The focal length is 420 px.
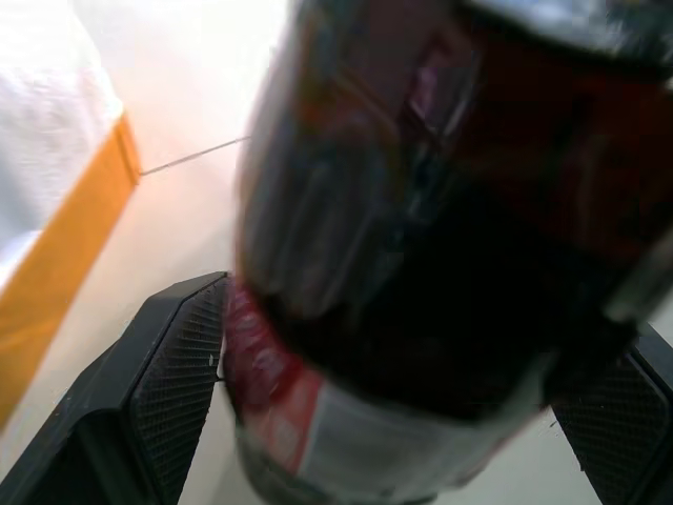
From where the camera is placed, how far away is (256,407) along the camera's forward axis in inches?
2.70

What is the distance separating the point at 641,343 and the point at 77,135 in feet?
0.537

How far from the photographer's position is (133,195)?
0.176 m

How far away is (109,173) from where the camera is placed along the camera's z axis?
16.1 cm

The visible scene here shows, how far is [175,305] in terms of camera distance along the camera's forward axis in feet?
0.236

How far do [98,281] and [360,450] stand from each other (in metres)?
0.129

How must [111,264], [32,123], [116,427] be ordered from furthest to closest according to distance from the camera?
[111,264], [32,123], [116,427]

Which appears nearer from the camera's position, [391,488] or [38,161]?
[391,488]

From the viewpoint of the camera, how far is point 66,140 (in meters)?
0.134

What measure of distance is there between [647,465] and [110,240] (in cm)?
17.2

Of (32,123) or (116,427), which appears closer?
(116,427)

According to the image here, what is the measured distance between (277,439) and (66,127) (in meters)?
0.124

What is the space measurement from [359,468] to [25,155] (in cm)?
12.6

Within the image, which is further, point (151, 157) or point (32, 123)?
point (151, 157)

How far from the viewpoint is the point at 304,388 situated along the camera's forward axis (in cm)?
6.0

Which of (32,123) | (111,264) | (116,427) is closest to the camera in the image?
(116,427)

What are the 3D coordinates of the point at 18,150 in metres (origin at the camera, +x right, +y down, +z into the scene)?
(-0.091, -0.030, 0.117)

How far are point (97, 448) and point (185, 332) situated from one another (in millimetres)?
21

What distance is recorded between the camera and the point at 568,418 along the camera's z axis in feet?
0.260

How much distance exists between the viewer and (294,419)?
62 mm

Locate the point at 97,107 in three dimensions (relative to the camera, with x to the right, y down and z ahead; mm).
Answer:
(-85, -52, 146)

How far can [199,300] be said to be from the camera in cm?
7.8

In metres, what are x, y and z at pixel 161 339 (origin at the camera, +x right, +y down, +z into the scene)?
(-0.028, 0.013, 0.066)
